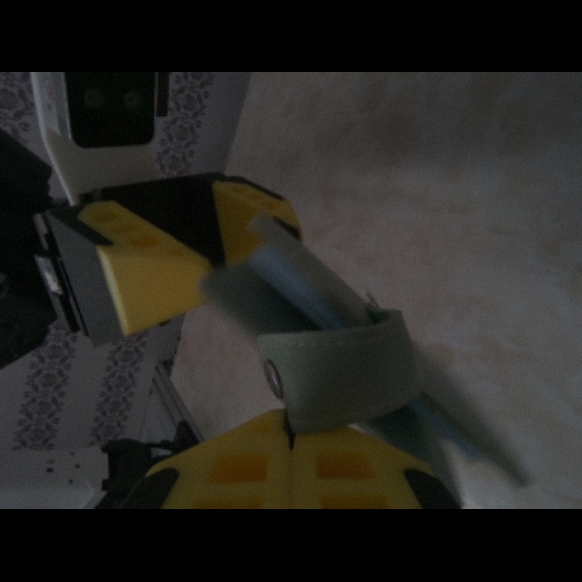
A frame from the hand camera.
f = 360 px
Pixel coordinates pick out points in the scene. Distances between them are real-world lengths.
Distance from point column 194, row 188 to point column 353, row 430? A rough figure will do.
17 centimeters
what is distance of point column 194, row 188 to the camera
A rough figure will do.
20 centimeters
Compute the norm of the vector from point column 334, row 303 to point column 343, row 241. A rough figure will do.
29 centimeters
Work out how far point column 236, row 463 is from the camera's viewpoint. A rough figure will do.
7 centimeters
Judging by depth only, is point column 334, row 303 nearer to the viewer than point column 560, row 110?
Yes
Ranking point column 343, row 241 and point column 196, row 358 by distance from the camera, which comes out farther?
Point column 196, row 358
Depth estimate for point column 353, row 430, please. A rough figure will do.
8 centimeters
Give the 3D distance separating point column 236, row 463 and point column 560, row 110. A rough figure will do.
29 centimeters
